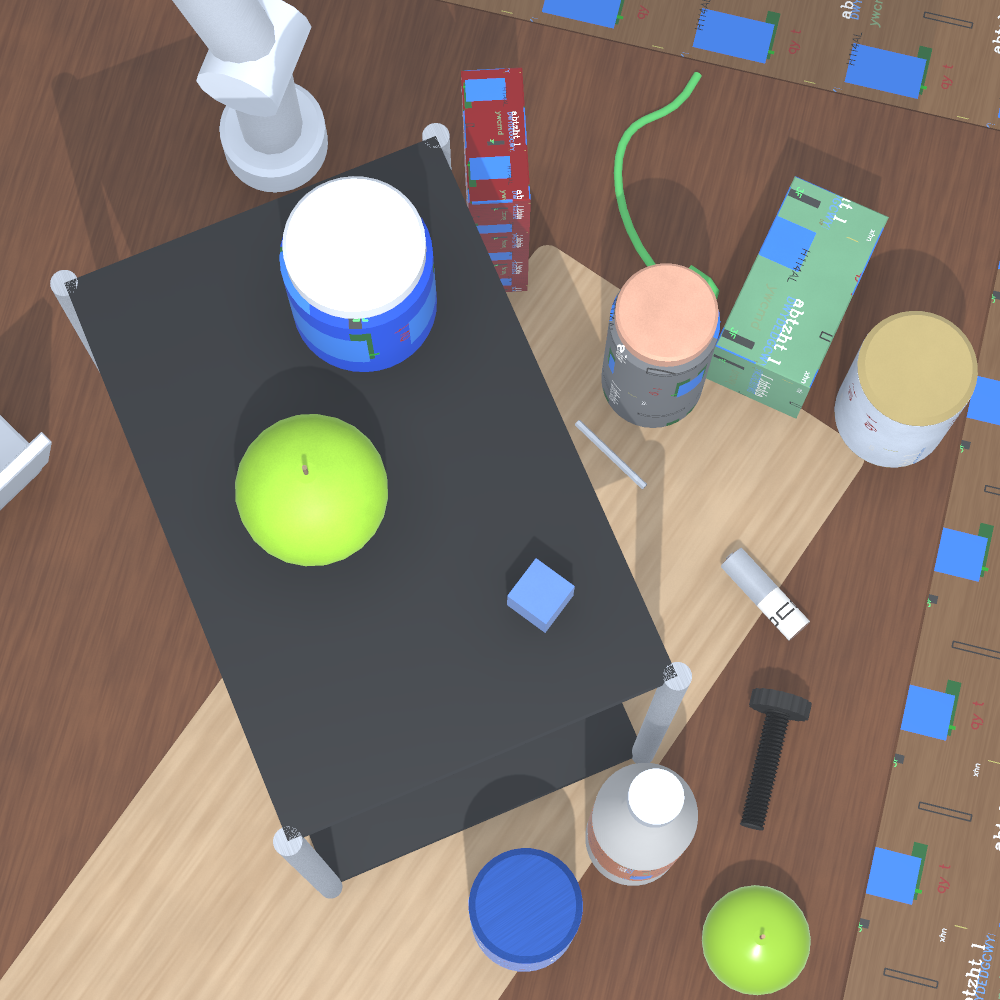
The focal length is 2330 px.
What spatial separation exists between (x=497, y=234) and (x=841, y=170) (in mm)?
273

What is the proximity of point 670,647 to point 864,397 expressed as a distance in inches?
8.11

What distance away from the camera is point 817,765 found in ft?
4.86

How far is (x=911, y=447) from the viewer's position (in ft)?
4.83

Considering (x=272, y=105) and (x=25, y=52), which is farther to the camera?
(x=25, y=52)

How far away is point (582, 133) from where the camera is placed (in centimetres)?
158.4

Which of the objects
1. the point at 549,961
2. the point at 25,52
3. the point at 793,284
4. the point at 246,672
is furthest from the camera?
the point at 25,52

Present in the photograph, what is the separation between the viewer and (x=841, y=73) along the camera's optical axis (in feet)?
8.15

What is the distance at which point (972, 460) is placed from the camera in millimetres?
2382

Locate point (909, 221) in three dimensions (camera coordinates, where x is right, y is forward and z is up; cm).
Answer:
(27.6, 156.8, 18.8)

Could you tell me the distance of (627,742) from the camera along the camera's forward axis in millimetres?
1472

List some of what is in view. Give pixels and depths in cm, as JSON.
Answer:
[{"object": "bolt", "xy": [770, 748], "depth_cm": 145.8}, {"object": "box", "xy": [498, 168], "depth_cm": 139.6}]

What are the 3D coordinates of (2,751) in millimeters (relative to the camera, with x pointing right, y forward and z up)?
(-317, 1484, -160)

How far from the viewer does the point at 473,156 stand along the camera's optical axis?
1398mm

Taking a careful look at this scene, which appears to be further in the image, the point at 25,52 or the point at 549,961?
the point at 25,52

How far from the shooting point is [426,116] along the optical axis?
1587 mm

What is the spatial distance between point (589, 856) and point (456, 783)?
9.5 centimetres

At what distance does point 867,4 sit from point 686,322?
1.22 metres
